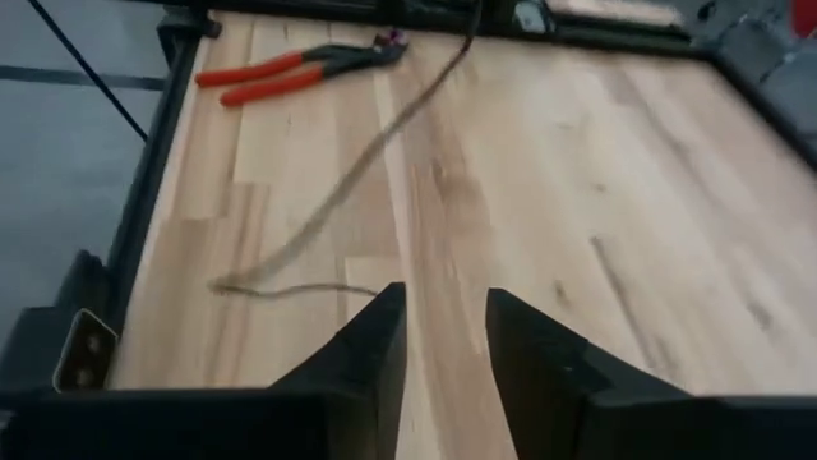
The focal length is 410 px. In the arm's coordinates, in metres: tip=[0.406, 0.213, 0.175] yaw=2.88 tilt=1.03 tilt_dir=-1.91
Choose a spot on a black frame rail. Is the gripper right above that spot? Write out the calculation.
Black frame rail: at (155, 159)
Spot straight below the gripper: (392, 444)
Error right in the image ≈ -0.203 m
Error up in the image ≈ 0.204 m
Image right, in the arm's axes = (cos(yaw), sin(yaw)) = (cos(2.88), sin(2.88)) = (-0.966, 0.259)
Image up, in the arm's axes = (-sin(yaw), cos(yaw)) = (-0.259, -0.966)
Move = error right * image right + error up * image up = -0.203 * (-0.966, 0.259) + 0.204 * (-0.259, -0.966) = (0.143, -0.250) m
Goal = tip + move = (0.406, 0.213) + (0.143, -0.250) = (0.549, -0.037) m
Length of the move = sqrt(0.143^2 + (-0.250)^2) = 0.288 m
Lined up (within 0.02 m)? 0.288 >= 0.02, so no
